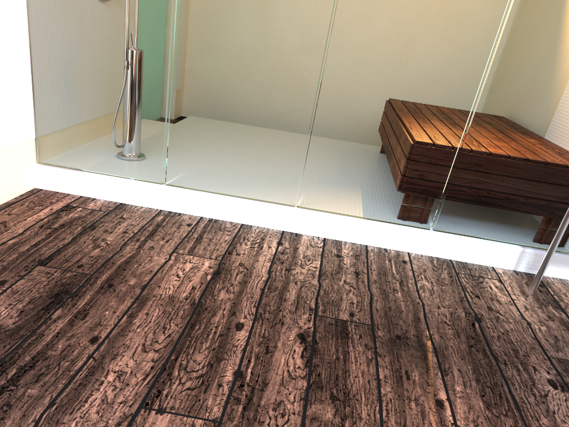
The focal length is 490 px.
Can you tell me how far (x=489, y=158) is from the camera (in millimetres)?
2252

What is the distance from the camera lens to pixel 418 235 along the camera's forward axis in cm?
243

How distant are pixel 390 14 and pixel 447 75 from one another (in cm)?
36

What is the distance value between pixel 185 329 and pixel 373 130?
125 cm

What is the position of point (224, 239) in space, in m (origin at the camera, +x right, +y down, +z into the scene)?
(-0.28, 0.03, 2.30)

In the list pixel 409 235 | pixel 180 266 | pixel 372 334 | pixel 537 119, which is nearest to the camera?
pixel 372 334

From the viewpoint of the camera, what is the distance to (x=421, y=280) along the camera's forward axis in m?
2.20

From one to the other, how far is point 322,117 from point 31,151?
4.80 feet

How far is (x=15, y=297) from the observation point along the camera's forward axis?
1.65 m

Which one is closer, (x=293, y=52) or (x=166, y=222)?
(x=293, y=52)

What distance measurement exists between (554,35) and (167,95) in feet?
5.55

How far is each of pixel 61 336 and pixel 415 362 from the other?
44.6 inches

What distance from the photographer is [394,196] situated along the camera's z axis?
93.8 inches

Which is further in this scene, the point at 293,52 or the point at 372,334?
the point at 293,52

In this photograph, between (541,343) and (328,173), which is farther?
(328,173)

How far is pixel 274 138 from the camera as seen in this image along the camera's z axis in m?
2.33

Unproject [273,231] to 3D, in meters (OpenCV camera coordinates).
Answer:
(-0.06, -0.01, 2.48)

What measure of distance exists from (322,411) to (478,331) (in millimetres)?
814

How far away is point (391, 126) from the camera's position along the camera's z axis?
2245 mm

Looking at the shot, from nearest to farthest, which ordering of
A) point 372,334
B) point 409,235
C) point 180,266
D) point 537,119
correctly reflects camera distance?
point 372,334 → point 180,266 → point 537,119 → point 409,235

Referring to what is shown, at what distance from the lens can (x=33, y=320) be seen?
1.55m

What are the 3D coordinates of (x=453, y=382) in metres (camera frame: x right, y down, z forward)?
(0.54, 0.48, 1.58)

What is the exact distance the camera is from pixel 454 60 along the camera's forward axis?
211 centimetres
